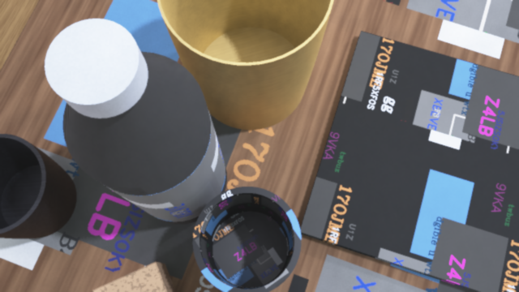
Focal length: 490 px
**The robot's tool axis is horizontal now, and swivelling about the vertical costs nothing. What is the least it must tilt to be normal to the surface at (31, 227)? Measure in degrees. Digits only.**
2

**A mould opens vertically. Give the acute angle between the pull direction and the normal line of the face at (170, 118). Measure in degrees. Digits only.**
64

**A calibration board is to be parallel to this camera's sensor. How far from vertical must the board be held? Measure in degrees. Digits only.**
74

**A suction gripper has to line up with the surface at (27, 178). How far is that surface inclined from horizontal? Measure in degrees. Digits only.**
0

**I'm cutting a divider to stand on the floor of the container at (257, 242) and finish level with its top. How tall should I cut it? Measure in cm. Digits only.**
6

